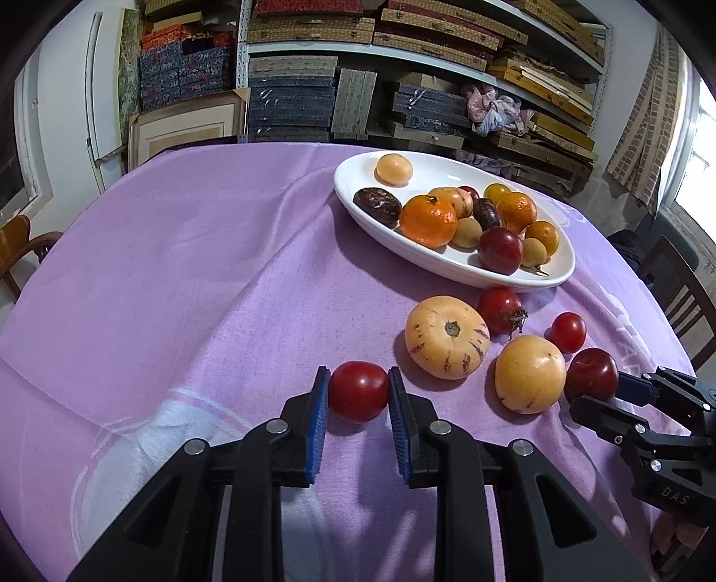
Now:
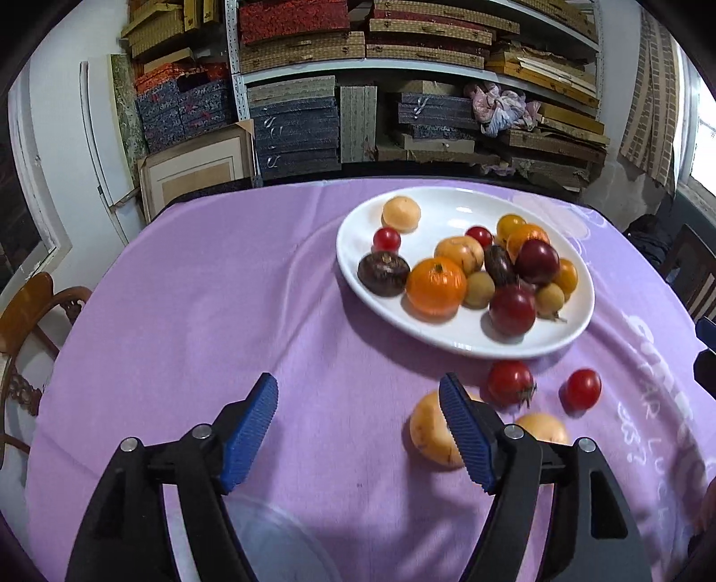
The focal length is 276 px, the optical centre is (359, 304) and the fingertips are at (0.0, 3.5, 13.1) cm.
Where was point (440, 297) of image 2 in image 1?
[432, 226]
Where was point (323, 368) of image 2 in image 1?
[311, 282]
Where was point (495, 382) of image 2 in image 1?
[486, 308]
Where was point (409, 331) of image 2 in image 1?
[402, 252]
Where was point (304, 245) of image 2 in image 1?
[299, 181]
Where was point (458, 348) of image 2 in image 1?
[451, 268]
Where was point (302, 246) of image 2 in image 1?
[297, 182]
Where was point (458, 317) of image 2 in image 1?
[446, 252]
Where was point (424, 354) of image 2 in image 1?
[414, 279]
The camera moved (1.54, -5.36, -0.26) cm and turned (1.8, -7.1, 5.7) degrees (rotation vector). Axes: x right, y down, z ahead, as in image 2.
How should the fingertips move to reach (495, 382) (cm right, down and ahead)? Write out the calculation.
Same point in image 1: (486, 308)
Lens distortion: too large to triangulate
Depth: about 15.7 cm
Right of the camera: about 8.7 cm
Down from the camera: about 5.0 cm
Offset = (right, down, depth) - fingertips = (8.7, 5.0, 15.7) - (0.0, 3.5, 13.1) = (8.7, 1.5, 2.6) cm
Between the fingers? no
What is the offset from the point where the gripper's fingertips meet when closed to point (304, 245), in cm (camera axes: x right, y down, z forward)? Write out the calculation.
Same point in image 1: (299, 181)
Lens distortion: too large to triangulate
Depth: about 27.9 cm
Right of the camera: about -5.7 cm
Down from the camera: about -6.2 cm
Offset = (right, down, depth) - fingertips = (-5.7, -6.2, 27.9) - (0.0, 3.5, 13.1) = (-5.7, -9.7, 14.8) cm
Between the fingers? no
